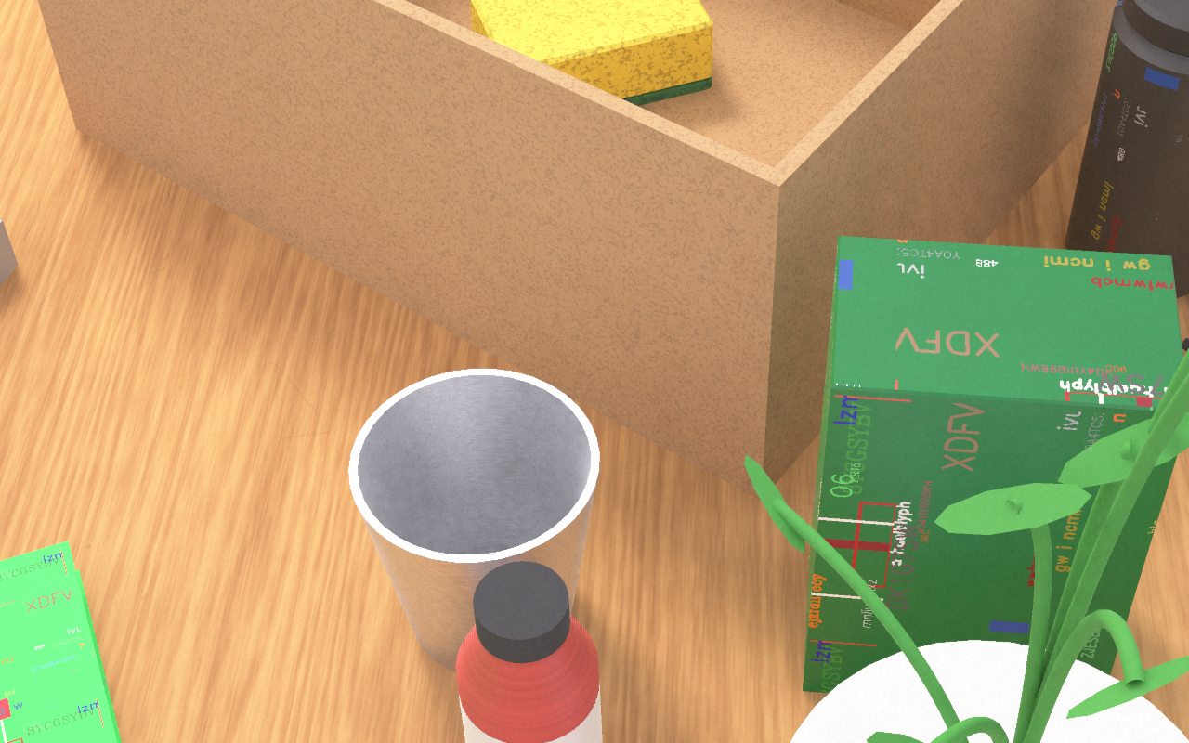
- The spot at (644, 53) nearer to the lens than the bottle at (528, 662)? Yes or no?
- No
- How far does the sponge at (609, 42) lie from the point of view of this shot?
- Roughly 0.907 m
- Hey, which is nearer the camera, the spot at (573, 354) or the box at (971, 418)?
- The box at (971, 418)
